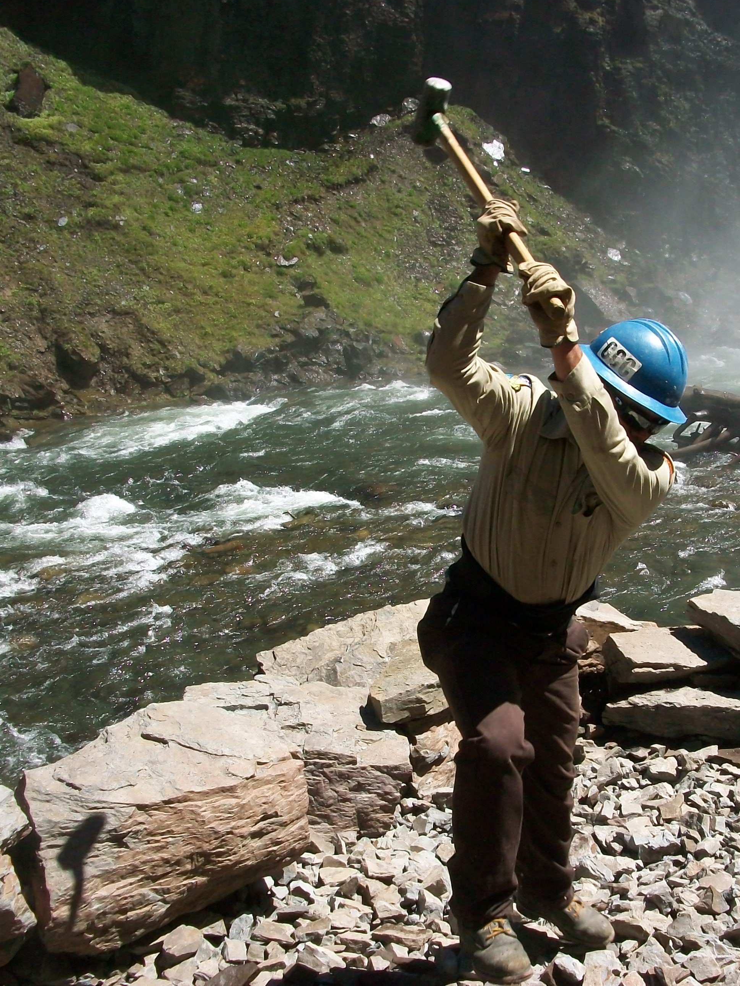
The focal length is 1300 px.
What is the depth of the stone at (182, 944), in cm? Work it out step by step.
Opposite edges: (155, 960), (202, 939)
True size ≈ 12.6 cm
Size in pixels = sqrt((202 - 155)^2 + (960 - 939)^2) = 51 px
Distance = focal length * true size / size in pixels = 1300 * 12.6 / 51 = 321.2 cm
